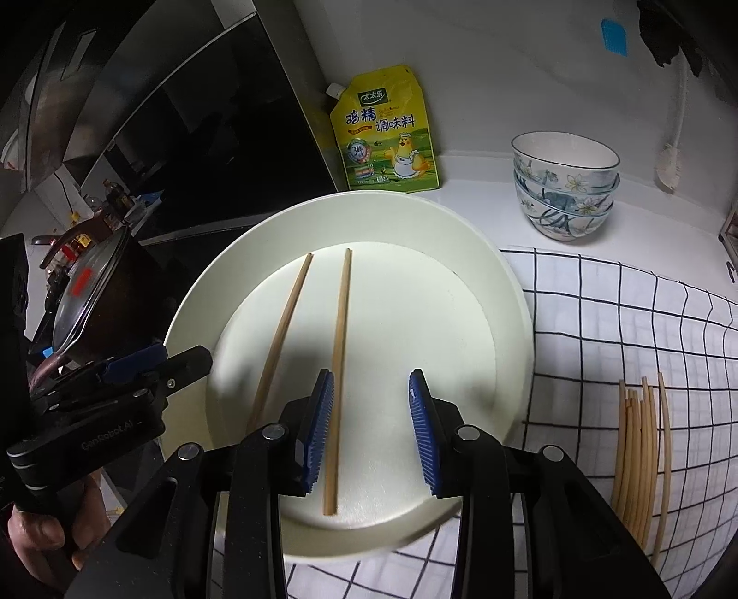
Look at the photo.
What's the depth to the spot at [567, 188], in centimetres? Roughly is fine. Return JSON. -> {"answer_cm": 18}
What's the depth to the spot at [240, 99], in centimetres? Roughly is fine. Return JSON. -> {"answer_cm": 24}
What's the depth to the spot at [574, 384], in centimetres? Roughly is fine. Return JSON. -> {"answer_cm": 18}
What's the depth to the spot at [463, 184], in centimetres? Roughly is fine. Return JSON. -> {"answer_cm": 34}
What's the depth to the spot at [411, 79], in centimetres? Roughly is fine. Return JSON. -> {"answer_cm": 25}
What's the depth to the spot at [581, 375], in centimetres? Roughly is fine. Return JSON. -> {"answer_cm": 18}
